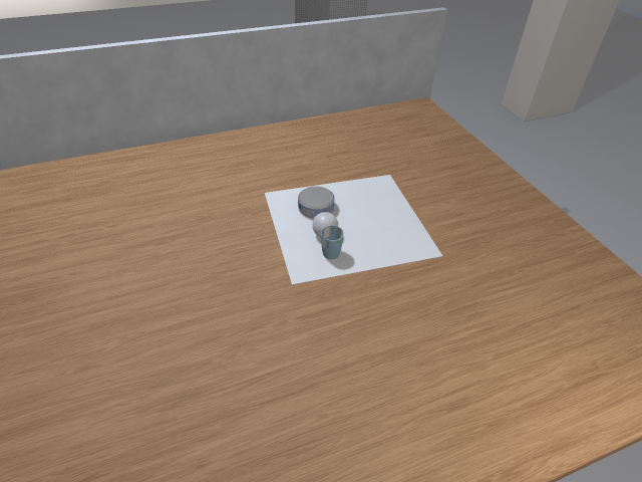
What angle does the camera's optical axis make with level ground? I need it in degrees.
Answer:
43
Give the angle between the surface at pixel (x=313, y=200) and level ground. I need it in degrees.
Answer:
0
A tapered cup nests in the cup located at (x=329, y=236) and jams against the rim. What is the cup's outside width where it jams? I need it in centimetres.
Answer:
4
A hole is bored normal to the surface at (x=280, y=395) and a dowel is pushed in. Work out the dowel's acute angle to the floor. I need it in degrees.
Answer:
90
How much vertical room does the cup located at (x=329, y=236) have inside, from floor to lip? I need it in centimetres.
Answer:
6
